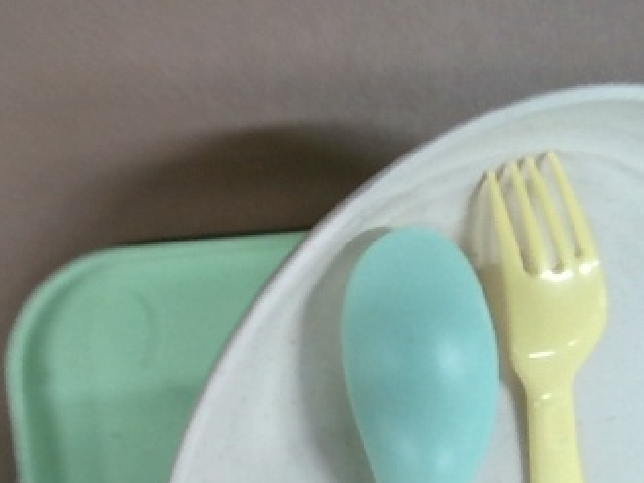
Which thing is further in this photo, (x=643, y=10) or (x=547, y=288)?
(x=643, y=10)

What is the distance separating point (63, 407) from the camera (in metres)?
0.205

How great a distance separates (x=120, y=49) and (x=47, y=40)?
0.019m

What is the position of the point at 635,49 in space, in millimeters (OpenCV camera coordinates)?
(97, -59, 263)

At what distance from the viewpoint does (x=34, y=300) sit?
0.193 meters

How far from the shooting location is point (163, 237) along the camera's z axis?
0.213 m

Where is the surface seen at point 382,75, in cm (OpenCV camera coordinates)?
(1.7, -4.8, 23.1)

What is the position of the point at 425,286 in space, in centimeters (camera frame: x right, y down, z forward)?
(2.0, 0.9, 15.8)

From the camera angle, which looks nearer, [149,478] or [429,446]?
[429,446]

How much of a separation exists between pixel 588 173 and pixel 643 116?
0.016 m

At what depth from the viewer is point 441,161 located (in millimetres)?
158

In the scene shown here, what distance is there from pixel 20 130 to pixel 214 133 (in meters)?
0.053

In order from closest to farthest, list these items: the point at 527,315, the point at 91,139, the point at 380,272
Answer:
the point at 380,272 → the point at 527,315 → the point at 91,139

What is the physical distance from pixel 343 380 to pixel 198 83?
95mm

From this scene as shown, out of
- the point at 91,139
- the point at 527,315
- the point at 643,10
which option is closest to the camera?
the point at 527,315

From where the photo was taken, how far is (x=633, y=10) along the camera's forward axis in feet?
0.854

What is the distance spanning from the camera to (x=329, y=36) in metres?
0.223

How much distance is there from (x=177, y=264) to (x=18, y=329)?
4.7 centimetres

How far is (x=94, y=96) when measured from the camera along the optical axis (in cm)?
20.0

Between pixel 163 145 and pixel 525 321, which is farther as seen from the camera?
pixel 163 145

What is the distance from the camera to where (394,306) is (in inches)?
6.11

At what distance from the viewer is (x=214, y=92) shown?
0.213 metres

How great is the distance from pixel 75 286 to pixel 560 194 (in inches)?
4.84
